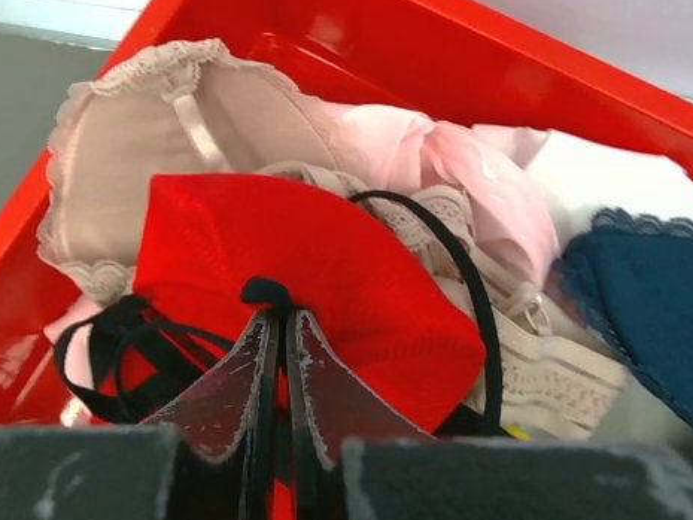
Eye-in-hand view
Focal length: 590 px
Quick sanity check: the clothes at [449, 166] more than 0.4 meters out from the camera? Format: JSON
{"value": false}
How long would a straight line from the bra at [315, 255] to point [64, 353] be? [m] Format: JSON
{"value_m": 0.163}
How far is point [374, 21] from me, looking through this camera? [m] Format: JSON
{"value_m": 0.260}
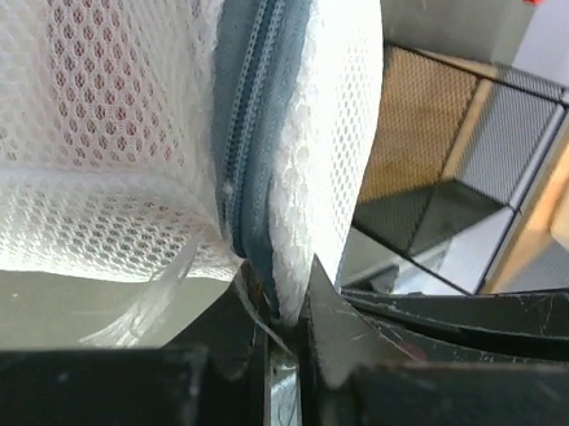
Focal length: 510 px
Quick sanity check: the zip at [262, 79] more than 0.06 meters out from the camera? Format: JSON
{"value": true}
How long would a straight line from point [103, 336] to the zip at [262, 79] be? [m] Format: JSON
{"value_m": 0.286}
How far is point [538, 205] from me, looking through this camera? [m] Format: JSON
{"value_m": 0.368}
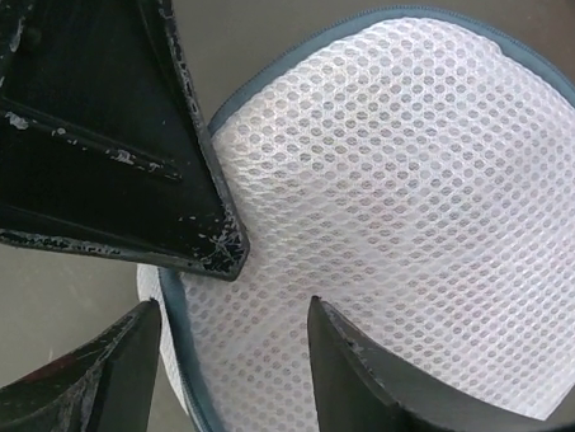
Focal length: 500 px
Quick sanity check: point [13, 122] more than 0.2 meters out from the camera? Format: JSON
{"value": false}
How long would a straight line from point [545, 13] to point [394, 156] be? [m] Format: JSON
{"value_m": 0.271}
How far is point [339, 431] from me, looking through this camera? [m] Format: JSON
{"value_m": 0.102}
